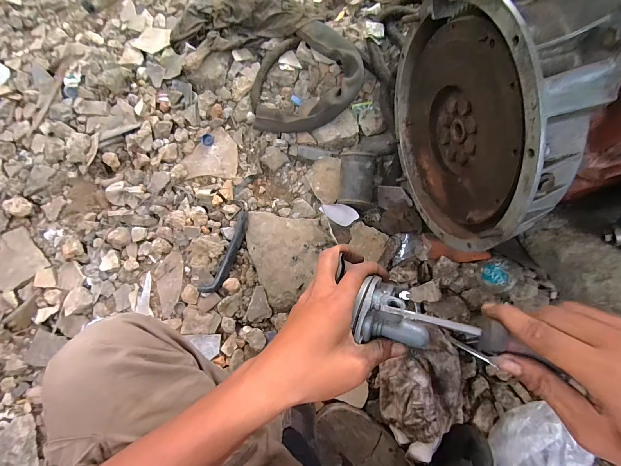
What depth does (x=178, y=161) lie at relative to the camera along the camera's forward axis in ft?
2.413

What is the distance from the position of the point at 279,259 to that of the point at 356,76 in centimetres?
43.7

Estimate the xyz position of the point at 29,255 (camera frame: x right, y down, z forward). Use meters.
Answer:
(-0.681, 0.055, 0.702)

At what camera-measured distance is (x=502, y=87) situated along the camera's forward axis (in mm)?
319

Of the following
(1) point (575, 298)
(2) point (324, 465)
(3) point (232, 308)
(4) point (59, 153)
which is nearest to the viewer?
(1) point (575, 298)

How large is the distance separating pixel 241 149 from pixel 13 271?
61.5 centimetres

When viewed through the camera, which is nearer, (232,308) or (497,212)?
(497,212)

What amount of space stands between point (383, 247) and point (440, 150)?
22.0 cm

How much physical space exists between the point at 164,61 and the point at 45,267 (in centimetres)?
59.1

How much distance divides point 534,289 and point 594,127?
38.3 cm

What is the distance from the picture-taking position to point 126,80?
2.362ft

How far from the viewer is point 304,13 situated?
2.282ft

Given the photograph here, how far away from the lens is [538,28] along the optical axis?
284 millimetres

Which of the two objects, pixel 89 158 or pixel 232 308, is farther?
pixel 89 158

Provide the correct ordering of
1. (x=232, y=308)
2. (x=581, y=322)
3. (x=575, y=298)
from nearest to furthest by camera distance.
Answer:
(x=581, y=322), (x=575, y=298), (x=232, y=308)

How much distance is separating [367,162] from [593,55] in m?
0.381

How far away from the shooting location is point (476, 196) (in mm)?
411

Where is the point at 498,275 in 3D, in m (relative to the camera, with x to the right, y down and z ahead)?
(0.367, 0.082, 0.566)

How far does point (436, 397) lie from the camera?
1.780 feet

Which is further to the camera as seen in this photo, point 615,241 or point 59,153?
point 59,153

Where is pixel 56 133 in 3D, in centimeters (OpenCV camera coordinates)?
(-64.1, -25.2, 73.3)

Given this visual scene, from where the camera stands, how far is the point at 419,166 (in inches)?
22.05

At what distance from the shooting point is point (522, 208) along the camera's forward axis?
31.2 cm
